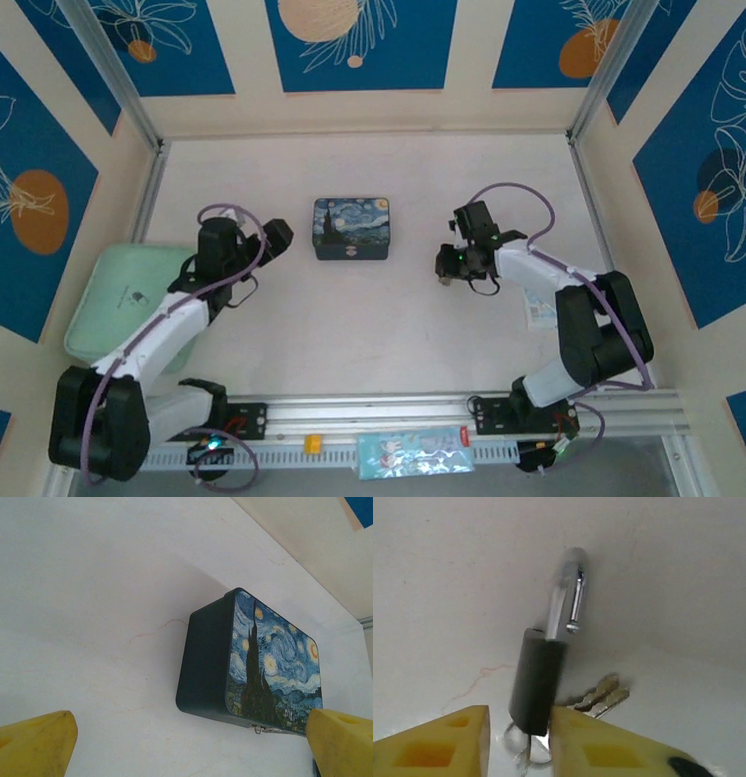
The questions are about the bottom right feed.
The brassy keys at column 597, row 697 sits 1.6 inches from the gripper's fingertips.
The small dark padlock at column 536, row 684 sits 0.6 inches from the gripper's fingertips.
